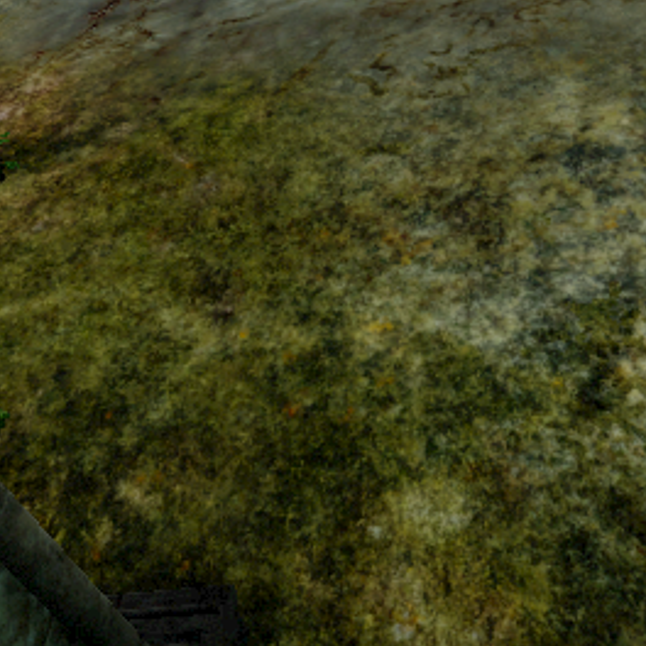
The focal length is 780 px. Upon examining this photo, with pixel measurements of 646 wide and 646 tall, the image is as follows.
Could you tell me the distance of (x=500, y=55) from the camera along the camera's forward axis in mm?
3361

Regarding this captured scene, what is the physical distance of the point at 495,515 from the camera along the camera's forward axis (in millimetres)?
2146

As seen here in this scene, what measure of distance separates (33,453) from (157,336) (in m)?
0.55

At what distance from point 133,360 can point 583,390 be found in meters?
1.41

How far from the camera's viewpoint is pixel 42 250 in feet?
10.4

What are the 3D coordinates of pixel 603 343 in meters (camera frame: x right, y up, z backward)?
(0.77, -0.03, -2.40)

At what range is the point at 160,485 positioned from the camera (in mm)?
2395

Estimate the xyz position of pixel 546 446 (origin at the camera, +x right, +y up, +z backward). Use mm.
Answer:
(557, -287, -2235)

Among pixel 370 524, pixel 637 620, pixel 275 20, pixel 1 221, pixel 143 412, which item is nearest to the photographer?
pixel 637 620

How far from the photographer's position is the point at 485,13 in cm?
361

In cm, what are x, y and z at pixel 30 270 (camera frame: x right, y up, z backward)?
(-120, 22, -309)

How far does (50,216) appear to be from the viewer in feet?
10.9

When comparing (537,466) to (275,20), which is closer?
(537,466)

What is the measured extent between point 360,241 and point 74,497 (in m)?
1.28

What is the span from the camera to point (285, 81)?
362 centimetres

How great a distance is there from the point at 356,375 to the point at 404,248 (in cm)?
55

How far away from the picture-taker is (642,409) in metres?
2.25

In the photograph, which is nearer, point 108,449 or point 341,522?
point 341,522

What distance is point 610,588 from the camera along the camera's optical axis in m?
1.98

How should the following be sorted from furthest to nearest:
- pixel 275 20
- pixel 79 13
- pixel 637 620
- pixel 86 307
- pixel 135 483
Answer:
pixel 79 13 → pixel 275 20 → pixel 86 307 → pixel 135 483 → pixel 637 620

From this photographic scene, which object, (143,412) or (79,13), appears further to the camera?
(79,13)

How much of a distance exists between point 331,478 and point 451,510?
0.33 metres

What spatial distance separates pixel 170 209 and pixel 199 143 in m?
0.43
